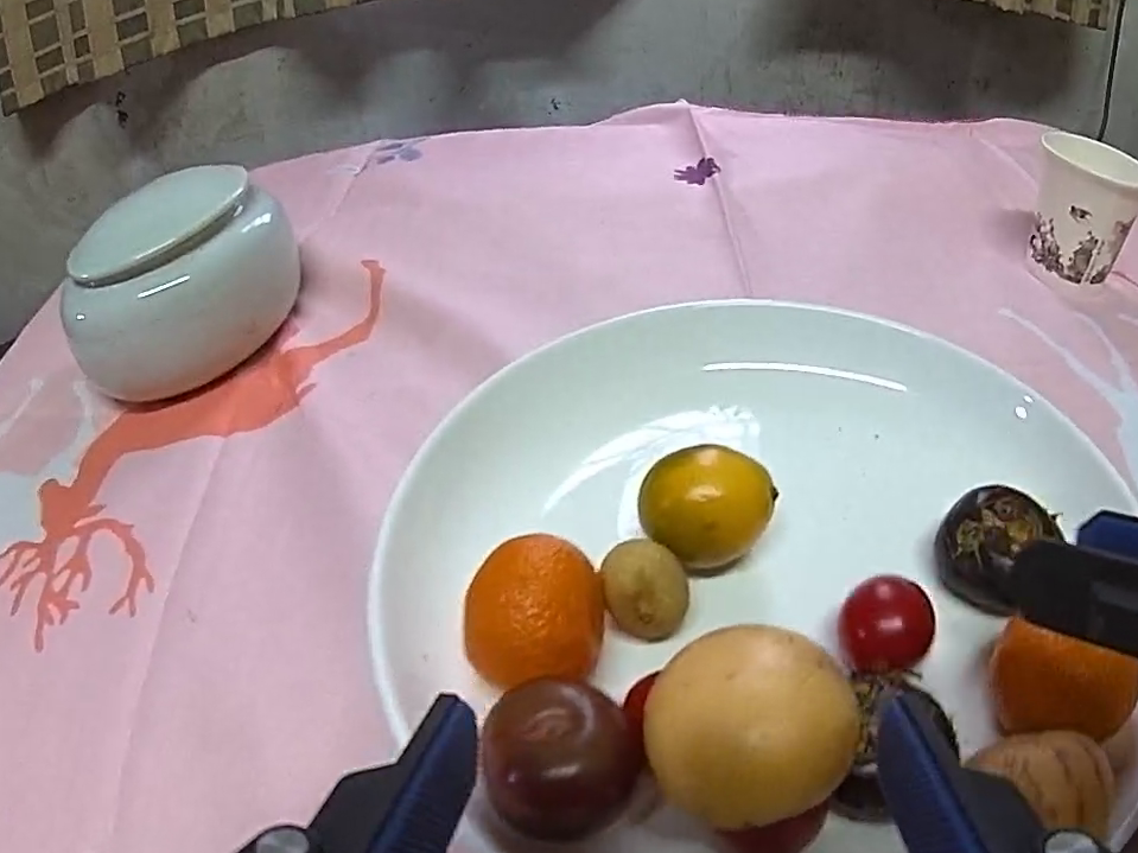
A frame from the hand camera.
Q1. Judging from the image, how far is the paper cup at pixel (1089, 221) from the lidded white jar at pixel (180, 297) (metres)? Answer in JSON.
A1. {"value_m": 0.465}

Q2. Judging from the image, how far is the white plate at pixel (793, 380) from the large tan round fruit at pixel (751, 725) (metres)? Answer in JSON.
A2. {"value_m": 0.186}

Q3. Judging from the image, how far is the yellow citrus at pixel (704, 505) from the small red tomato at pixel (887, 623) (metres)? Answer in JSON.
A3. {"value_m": 0.063}

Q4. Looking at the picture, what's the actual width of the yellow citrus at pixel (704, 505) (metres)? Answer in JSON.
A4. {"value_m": 0.038}

